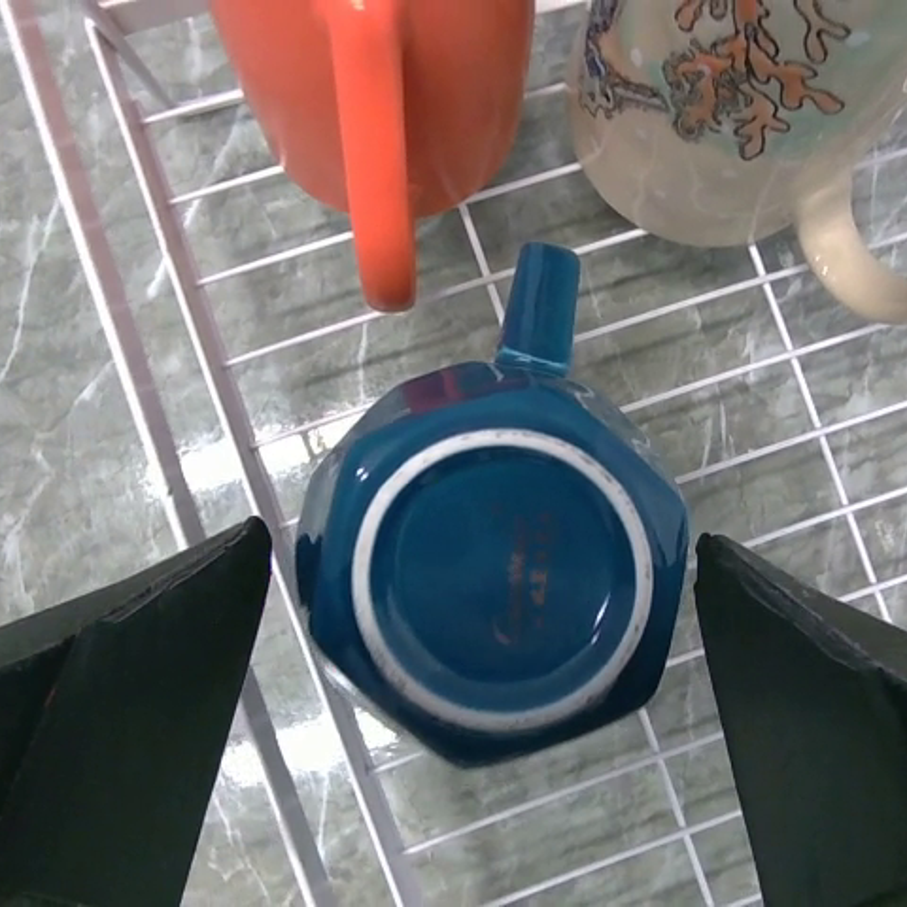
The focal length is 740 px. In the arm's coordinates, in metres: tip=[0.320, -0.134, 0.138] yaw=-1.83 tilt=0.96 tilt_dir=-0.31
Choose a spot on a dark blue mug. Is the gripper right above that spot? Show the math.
Dark blue mug: at (496, 575)
Going straight down, the gripper lands at: (482, 546)
Offset right in the image ≈ 0.001 m
Offset up in the image ≈ -0.003 m
Image right, in the arm's axes = (cos(yaw), sin(yaw)) = (cos(-1.83), sin(-1.83)) = (-0.256, -0.967)
Image up, in the arm's axes = (-sin(yaw), cos(yaw)) = (0.967, -0.256)
Move = offset right × image right + offset up × image up = 0.001 × (-0.256, -0.967) + (-0.003) × (0.967, -0.256) = (-0.003, 0.000) m
Target = tip + move = (0.320, -0.134) + (-0.003, 0.000) = (0.317, -0.134) m
Distance to move = √((-0.003)² + 0.000²) = 0.003 m
Lined up (within 0.02 m)? 0.003 < 0.02, so yes
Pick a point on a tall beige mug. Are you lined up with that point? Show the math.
Tall beige mug: at (758, 114)
Going straight down, the gripper lands at: (482, 546)
Offset right in the image ≈ 0.060 m
Offset up in the image ≈ 0.095 m
Image right, in the arm's axes = (cos(yaw), sin(yaw)) = (cos(-1.83), sin(-1.83)) = (-0.256, -0.967)
Image up, in the arm's axes = (-sin(yaw), cos(yaw)) = (0.967, -0.256)
Move = offset right × image right + offset up × image up = 0.060 × (-0.256, -0.967) + 0.095 × (0.967, -0.256) = (0.077, -0.082) m
Target = tip + move = (0.320, -0.134) + (0.077, -0.082) = (0.397, -0.216) m
Distance to move = √(0.077² + (-0.082)²) = 0.112 m
Lined up (within 0.02 m)? 0.112 ≥ 0.02, so no
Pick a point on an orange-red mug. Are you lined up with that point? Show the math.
Orange-red mug: at (373, 97)
Going straight down, the gripper lands at: (482, 546)
Offset right in the image ≈ -0.023 m
Offset up in the image ≈ 0.088 m
Image right, in the arm's axes = (cos(yaw), sin(yaw)) = (cos(-1.83), sin(-1.83)) = (-0.256, -0.967)
Image up, in the arm's axes = (-sin(yaw), cos(yaw)) = (0.967, -0.256)
Move = offset right × image right + offset up × image up = -0.023 × (-0.256, -0.967) + 0.088 × (0.967, -0.256) = (0.091, 0.000) m
Target = tip + move = (0.320, -0.134) + (0.091, 0.000) = (0.411, -0.134) m
Distance to move = √(0.091² + 0.000²) = 0.091 m
Lined up (within 0.02 m)? 0.091 ≥ 0.02, so no
